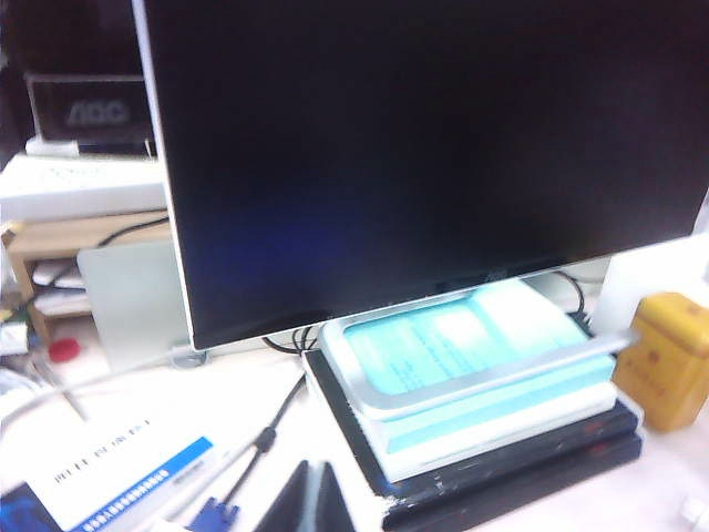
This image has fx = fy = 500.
To be level with the monitor, the gripper must still advance 27.6 cm.
